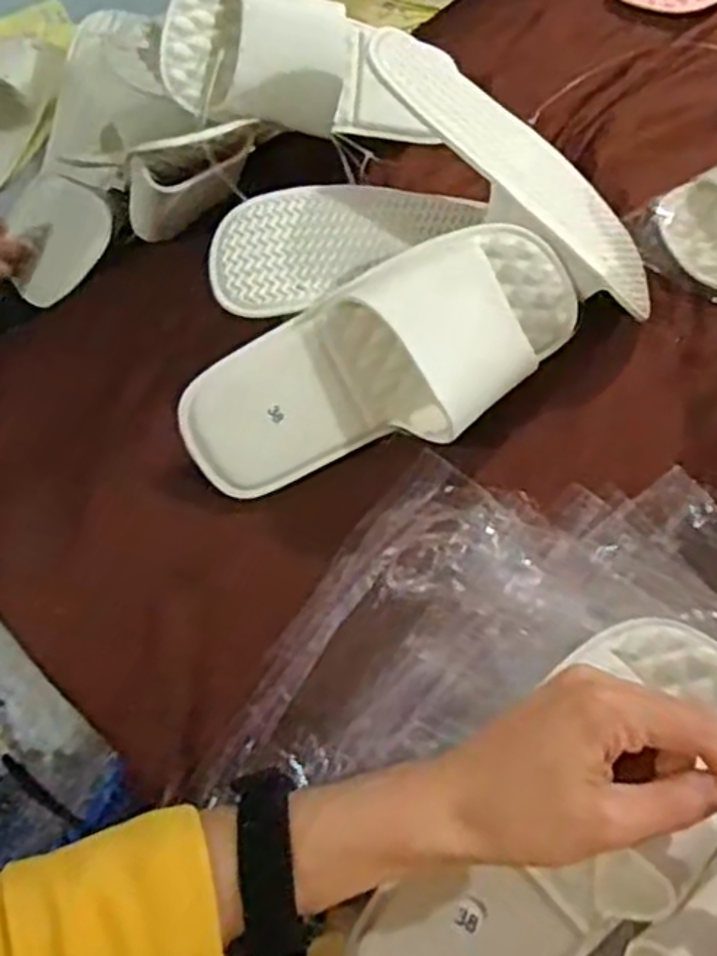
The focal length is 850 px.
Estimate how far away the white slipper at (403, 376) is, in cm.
52.3
